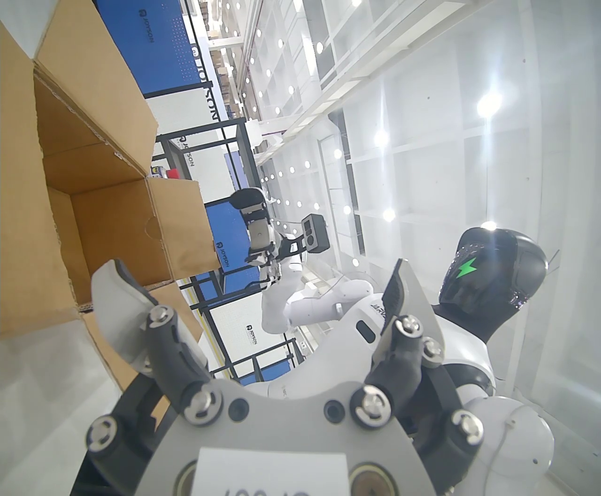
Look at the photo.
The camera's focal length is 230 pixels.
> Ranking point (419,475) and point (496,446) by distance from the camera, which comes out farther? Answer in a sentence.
That's point (496,446).
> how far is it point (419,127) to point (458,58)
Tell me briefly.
91.1 cm or so.
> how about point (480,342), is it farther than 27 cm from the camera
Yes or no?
yes
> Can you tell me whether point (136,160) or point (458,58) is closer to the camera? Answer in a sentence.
That would be point (136,160).
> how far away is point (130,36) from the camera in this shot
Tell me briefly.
Somewhere near 222.9 cm.
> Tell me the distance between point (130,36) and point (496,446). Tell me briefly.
Looks like 383.0 cm.
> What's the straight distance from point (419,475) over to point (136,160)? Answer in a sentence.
My estimate is 51.1 cm.
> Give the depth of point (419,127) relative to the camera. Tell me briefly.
Close to 319.9 cm.
